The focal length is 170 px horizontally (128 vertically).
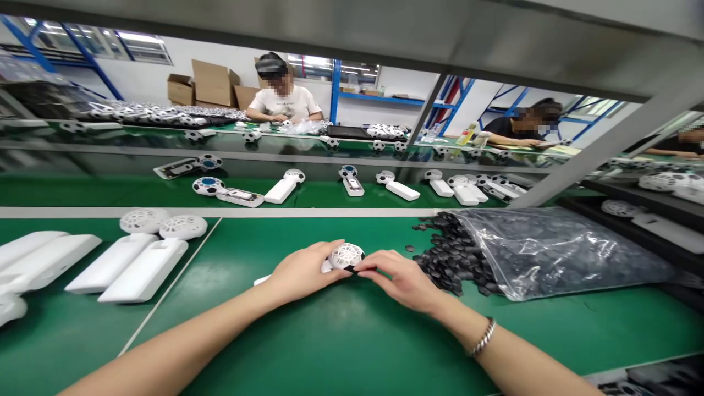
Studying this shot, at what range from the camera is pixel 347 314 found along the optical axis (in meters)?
0.25

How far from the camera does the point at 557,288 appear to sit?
290 millimetres

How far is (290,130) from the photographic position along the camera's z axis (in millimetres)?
1060

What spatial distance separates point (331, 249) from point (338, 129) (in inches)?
50.62

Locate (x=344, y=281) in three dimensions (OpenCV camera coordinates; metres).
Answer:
(-0.004, 0.186, 0.290)

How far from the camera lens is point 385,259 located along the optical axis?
231mm

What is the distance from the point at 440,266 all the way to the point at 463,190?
0.40 meters

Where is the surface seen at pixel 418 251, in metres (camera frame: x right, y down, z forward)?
(0.151, 0.150, 0.364)

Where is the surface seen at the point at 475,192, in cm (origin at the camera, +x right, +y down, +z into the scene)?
(43.7, -2.6, 58.5)

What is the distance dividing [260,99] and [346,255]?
149.0 cm

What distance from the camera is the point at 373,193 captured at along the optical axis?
0.61m

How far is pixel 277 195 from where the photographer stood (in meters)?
0.45

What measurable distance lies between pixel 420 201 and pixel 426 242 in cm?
24.1

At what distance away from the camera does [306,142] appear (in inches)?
45.91

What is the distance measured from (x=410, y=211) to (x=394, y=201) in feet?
0.46

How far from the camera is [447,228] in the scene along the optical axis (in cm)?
42.6

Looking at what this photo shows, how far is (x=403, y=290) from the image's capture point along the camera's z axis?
8.39 inches

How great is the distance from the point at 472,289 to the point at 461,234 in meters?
0.14
